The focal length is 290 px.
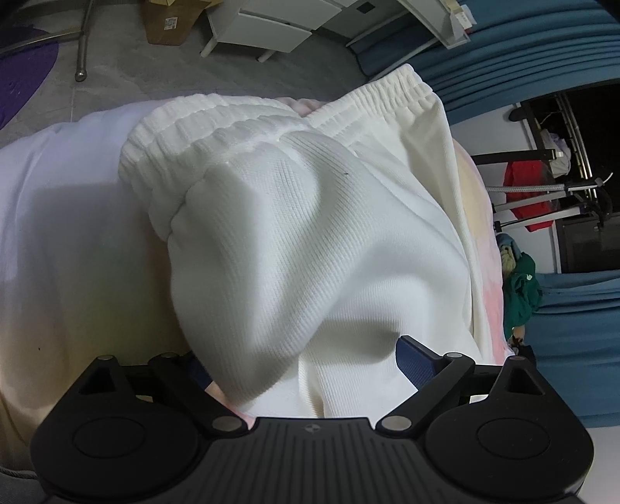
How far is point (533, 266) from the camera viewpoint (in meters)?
1.31

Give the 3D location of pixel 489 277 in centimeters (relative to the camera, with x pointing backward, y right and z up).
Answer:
(-52.9, 36.4, -1.5)

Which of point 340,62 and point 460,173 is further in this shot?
point 340,62

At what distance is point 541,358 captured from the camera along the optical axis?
1.56 meters

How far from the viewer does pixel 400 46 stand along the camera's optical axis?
1392 mm

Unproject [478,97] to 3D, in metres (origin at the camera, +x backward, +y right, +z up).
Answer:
(-1.295, 0.968, 1.020)

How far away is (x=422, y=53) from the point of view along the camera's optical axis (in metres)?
1.35

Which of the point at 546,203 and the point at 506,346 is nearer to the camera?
the point at 506,346

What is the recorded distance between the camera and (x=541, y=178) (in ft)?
3.33

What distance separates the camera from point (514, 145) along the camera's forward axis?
1.34 metres

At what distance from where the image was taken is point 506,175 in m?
1.16

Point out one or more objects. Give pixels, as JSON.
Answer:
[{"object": "gathered elastic waistband", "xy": [240, 124]}, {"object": "white ribbed-knit trousers", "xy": [310, 240]}]

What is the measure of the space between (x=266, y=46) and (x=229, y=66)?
173 mm

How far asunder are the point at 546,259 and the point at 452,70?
52.11 inches

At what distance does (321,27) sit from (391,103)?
5.602 ft

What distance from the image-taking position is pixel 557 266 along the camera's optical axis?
1.39 meters

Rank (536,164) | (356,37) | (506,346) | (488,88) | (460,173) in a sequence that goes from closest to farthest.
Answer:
(460,173) < (506,346) < (536,164) < (488,88) < (356,37)

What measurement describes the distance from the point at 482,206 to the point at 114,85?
109.9 centimetres
